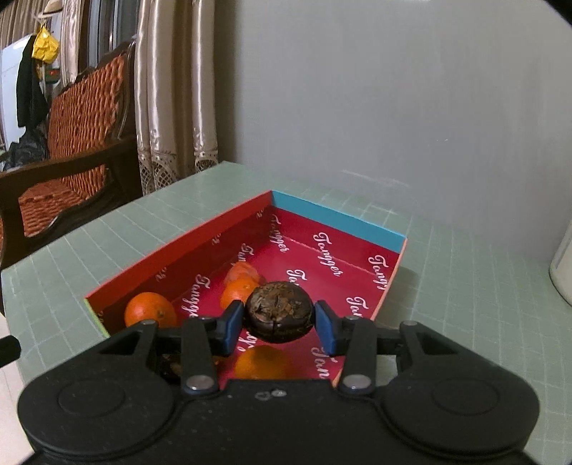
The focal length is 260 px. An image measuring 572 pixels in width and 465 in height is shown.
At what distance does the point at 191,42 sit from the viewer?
460 millimetres

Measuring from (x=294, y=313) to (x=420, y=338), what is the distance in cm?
6.4

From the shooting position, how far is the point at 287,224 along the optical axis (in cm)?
31.5

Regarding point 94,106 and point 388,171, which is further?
point 94,106

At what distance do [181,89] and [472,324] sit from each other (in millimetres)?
688

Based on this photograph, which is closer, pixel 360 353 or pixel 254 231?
pixel 360 353

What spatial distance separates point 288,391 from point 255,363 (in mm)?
105

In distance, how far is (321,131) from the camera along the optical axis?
0.48 metres

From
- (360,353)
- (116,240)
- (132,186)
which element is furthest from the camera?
(132,186)

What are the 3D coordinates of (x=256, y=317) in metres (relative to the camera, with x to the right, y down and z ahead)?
(-0.011, 0.037, 0.128)

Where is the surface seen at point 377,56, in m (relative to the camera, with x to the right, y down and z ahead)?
(0.169, -0.322, 0.352)

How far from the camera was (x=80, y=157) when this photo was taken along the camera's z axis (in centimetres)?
49.2

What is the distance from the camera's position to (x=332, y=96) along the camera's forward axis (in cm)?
43.8

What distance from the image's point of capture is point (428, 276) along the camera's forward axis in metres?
0.28

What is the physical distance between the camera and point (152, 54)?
433 mm

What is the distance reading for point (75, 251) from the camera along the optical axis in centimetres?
28.2

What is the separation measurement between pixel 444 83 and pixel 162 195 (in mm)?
517
